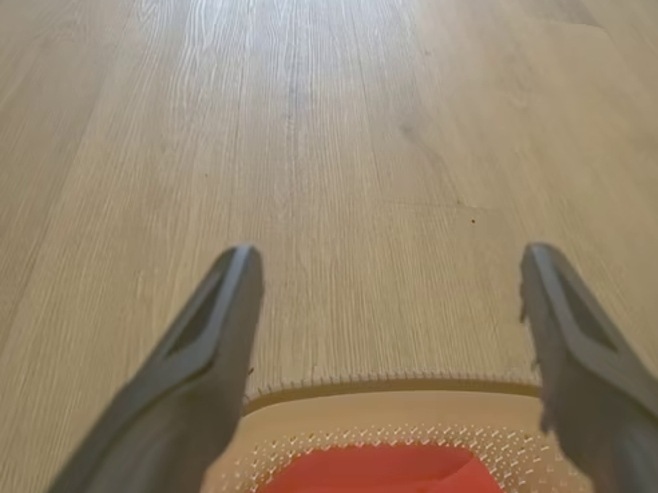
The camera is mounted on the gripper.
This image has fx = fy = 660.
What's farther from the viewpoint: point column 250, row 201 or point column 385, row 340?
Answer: Point column 250, row 201
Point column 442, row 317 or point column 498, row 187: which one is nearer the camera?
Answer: Point column 442, row 317
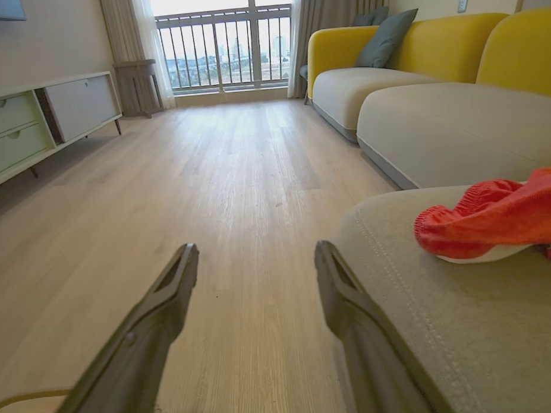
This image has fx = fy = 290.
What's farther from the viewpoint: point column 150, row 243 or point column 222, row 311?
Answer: Point column 150, row 243
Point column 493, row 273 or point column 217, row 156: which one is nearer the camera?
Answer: Point column 493, row 273
